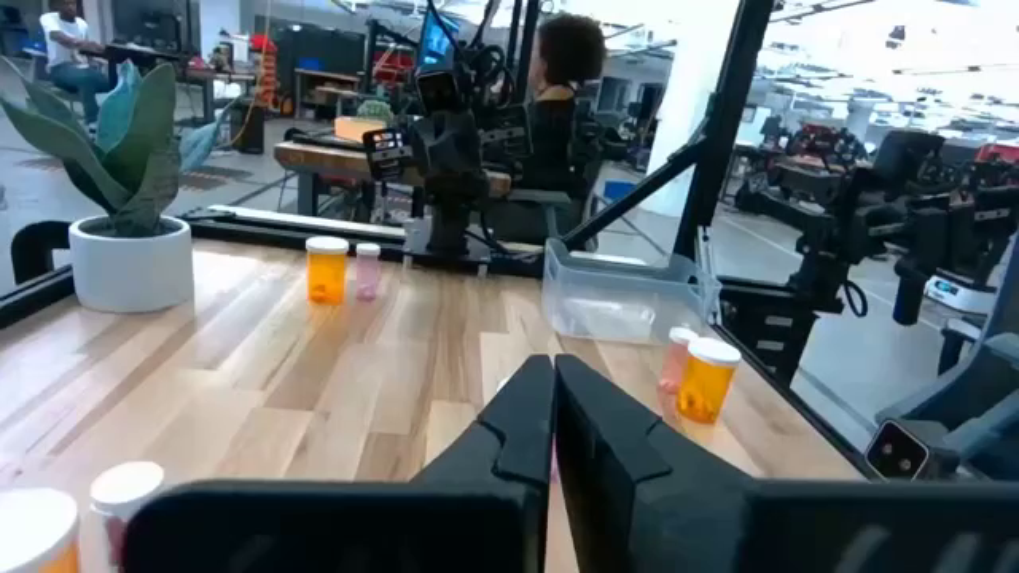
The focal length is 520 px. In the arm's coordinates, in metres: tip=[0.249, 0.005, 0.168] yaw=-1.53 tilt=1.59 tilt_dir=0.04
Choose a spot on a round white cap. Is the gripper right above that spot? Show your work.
Round white cap: at (40, 508)
Where the gripper would land: below the picture
Gap right in the picture ≈ -0.188 m
Gap up in the picture ≈ 0.073 m
Picture right, in the arm's axes = (cos(yaw), sin(yaw)) = (cos(-1.53), sin(-1.53)) = (0.041, -0.999)
Picture up, in the arm's axes = (-sin(yaw), cos(yaw)) = (0.999, 0.041)
Move = gap right · picture right + gap up · picture up = -0.188 · (0.041, -0.999) + 0.073 · (0.999, 0.041) = (0.065, 0.191) m
Goal = tip + move = (0.249, 0.005) + (0.065, 0.191) = (0.314, 0.196) m
Length of the move = √(0.065² + 0.191²) = 0.202 m
Lined up (within 0.02 m)? 0.202 ≥ 0.02, so no
